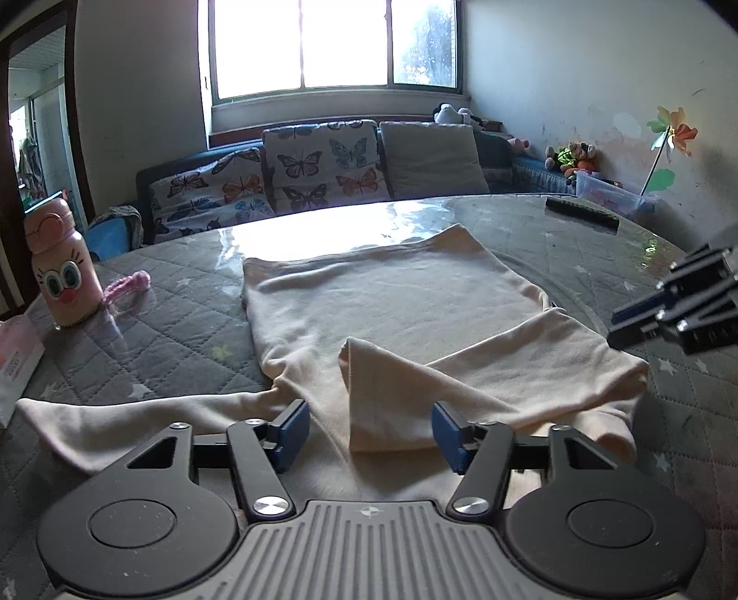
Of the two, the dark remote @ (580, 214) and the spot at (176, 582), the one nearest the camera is the spot at (176, 582).
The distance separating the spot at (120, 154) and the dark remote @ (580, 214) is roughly 2108 mm.
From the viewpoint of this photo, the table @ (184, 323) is 298 mm away.
